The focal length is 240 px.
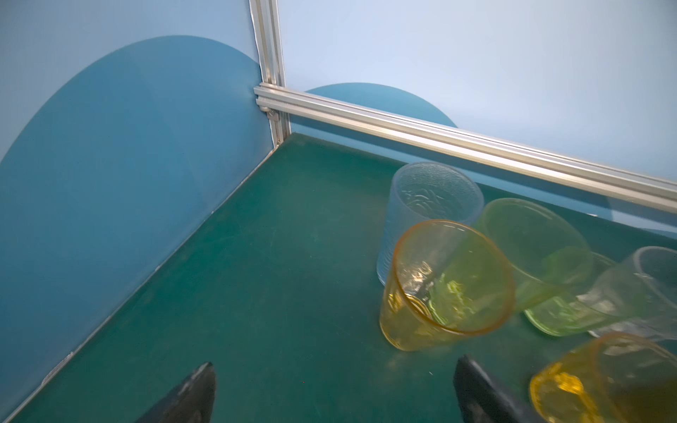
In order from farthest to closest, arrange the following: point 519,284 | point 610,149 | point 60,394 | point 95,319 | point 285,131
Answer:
1. point 285,131
2. point 610,149
3. point 95,319
4. point 60,394
5. point 519,284

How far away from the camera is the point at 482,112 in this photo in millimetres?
377

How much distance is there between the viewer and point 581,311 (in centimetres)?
23.2

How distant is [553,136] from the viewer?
0.37 metres

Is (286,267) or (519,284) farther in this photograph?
(286,267)

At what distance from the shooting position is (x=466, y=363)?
0.284 ft

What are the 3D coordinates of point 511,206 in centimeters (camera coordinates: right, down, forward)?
(15.9, -2.2, 21.1)

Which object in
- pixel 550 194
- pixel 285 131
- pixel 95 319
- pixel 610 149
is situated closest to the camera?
pixel 95 319

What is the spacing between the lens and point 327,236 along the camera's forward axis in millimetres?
356

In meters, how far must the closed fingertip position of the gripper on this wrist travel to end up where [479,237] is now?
0.15

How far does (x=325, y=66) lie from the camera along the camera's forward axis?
40.7 centimetres

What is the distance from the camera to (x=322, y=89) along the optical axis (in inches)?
16.96

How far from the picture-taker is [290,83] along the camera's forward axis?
443 millimetres

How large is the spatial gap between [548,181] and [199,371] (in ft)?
1.75

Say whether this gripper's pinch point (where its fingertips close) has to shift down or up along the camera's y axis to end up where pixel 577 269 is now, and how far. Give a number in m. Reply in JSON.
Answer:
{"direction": "up", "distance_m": 0.025}

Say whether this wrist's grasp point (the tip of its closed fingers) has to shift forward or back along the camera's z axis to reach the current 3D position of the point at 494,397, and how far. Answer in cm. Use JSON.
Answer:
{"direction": "back", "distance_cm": 2.3}

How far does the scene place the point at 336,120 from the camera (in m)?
0.41

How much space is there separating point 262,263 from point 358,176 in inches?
9.08

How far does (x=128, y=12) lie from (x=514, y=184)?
58.6 centimetres

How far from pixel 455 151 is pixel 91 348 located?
524 mm

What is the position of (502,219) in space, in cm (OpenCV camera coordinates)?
(15.3, -1.1, 21.4)

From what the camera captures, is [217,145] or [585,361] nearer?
[585,361]

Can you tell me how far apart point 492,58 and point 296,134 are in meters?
0.35

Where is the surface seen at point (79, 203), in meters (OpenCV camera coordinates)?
(-0.275, -0.031, 0.256)

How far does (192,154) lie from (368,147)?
1.018ft

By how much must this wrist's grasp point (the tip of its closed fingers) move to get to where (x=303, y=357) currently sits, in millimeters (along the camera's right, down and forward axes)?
(-32, 75, 163)

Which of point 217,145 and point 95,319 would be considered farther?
point 217,145
